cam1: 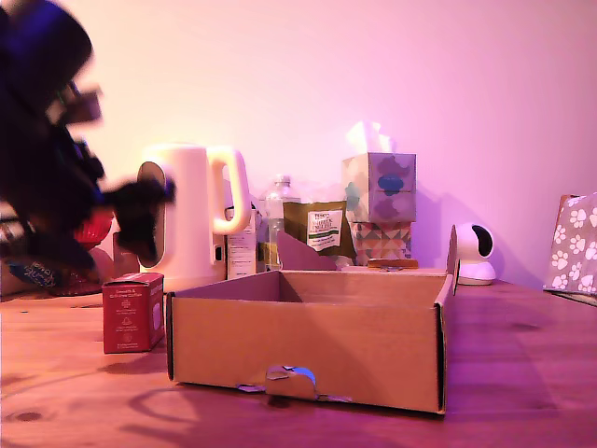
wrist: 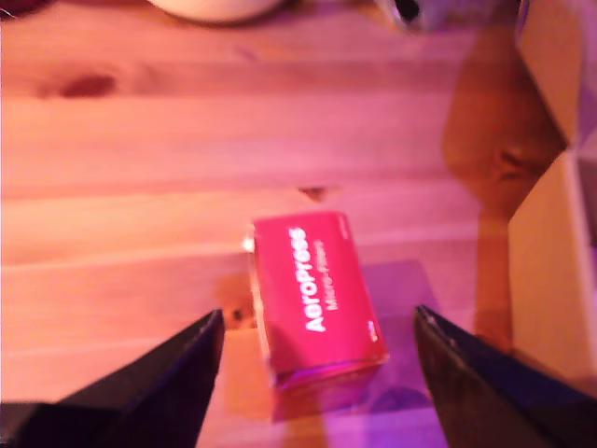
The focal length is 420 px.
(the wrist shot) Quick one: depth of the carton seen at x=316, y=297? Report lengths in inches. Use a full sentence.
The carton seen at x=316, y=297 is at a depth of 6.1 inches.
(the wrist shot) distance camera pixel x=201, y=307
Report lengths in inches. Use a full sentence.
From where the picture was taken, pixel x=201, y=307 is about 8.8 inches away.
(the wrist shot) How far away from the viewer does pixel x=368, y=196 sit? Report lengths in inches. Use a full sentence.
Relative to the camera, pixel x=368, y=196 sits at a depth of 10.8 inches.
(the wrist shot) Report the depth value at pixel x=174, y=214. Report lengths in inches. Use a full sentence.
Pixel x=174, y=214 sits 10.1 inches from the camera.
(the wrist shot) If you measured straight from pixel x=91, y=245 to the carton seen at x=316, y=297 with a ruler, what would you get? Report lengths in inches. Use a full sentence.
The direct distance between pixel x=91, y=245 and the carton seen at x=316, y=297 works out to 6.0 inches.
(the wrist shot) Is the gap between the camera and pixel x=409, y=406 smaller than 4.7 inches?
no
